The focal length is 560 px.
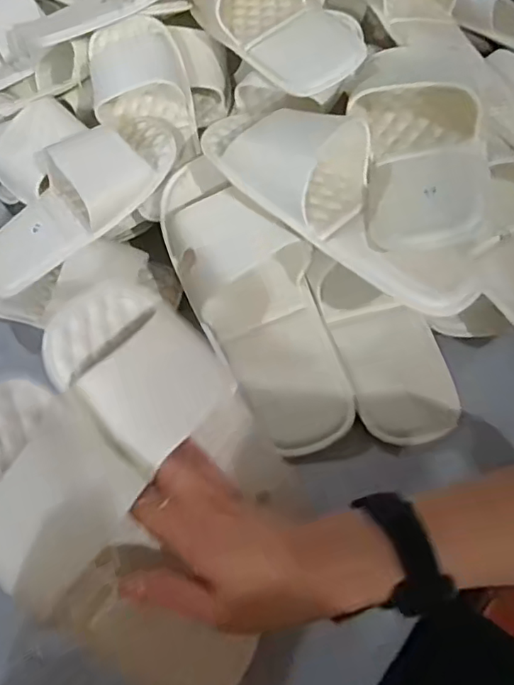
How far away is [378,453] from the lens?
495mm

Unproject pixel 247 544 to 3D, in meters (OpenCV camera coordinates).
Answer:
(-0.009, 0.104, 0.336)

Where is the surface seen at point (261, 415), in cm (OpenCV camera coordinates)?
(0.0, 5.5, 49.7)

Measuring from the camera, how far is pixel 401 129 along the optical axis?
51.9 cm

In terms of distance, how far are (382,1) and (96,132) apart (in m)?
0.363

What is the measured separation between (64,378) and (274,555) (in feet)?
0.533

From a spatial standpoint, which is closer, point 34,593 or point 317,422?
point 34,593

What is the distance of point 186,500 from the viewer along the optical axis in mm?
346

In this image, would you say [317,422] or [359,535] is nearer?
[359,535]

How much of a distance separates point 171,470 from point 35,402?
9.5 cm

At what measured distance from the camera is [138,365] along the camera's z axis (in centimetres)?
37.4

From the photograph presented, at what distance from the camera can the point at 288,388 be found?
0.501 m

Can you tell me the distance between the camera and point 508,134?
559mm

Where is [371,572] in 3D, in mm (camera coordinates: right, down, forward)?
(57, 115, 346)

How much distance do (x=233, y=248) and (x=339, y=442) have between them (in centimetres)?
17.9

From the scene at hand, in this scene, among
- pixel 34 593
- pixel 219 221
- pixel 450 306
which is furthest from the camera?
pixel 219 221

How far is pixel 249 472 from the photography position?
419 mm

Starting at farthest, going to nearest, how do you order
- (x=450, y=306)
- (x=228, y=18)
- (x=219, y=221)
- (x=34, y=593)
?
1. (x=228, y=18)
2. (x=219, y=221)
3. (x=450, y=306)
4. (x=34, y=593)

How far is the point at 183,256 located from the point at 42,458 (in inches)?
8.85

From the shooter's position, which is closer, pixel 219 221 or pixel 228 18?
pixel 219 221

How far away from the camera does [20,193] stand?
21.47 inches

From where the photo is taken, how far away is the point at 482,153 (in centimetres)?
47.3

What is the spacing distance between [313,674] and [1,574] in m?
0.223
